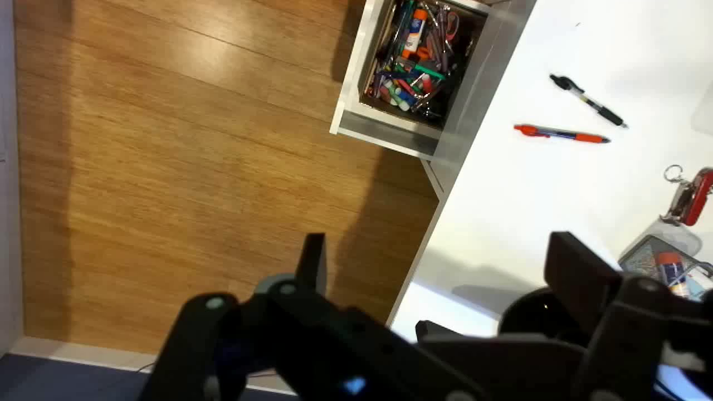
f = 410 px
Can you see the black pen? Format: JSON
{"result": true}
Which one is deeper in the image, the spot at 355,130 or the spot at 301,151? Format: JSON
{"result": "spot at 301,151"}
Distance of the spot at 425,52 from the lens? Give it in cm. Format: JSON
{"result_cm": 85.1}
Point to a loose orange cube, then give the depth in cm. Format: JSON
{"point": null, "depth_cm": null}
